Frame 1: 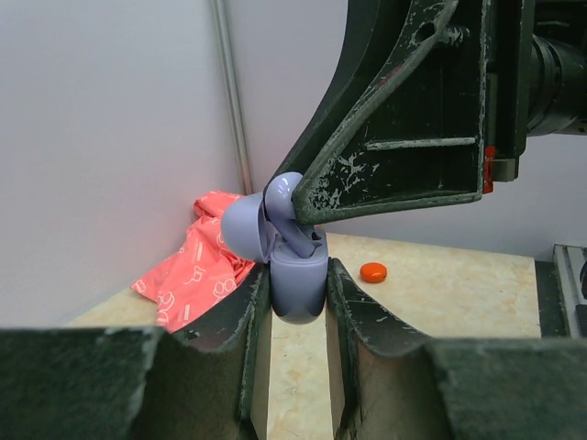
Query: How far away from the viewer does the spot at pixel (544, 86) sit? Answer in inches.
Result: 6.6
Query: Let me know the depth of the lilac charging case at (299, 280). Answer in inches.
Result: 4.6
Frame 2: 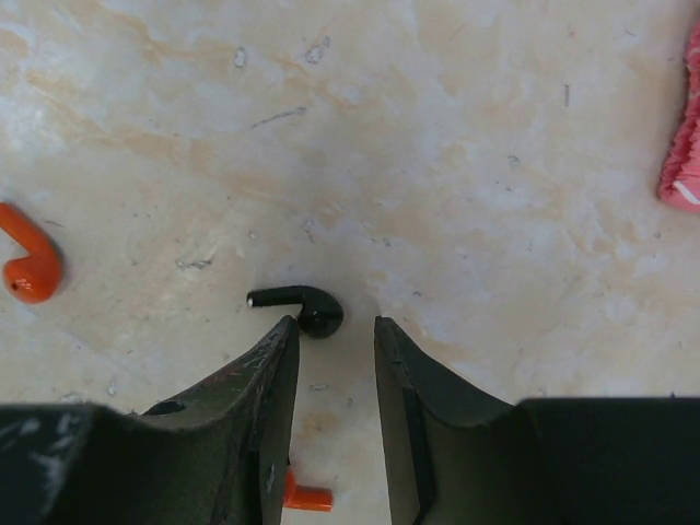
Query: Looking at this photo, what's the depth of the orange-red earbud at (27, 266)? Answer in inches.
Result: 5.1
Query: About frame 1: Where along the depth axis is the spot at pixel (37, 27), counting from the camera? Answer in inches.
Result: 21.3
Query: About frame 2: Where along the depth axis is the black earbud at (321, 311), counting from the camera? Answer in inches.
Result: 5.8
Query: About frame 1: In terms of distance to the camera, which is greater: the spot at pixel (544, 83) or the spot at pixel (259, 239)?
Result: spot at pixel (544, 83)
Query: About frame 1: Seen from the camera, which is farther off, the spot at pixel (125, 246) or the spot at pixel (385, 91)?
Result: spot at pixel (125, 246)
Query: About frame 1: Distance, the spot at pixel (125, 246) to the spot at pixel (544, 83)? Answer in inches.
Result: 28.6
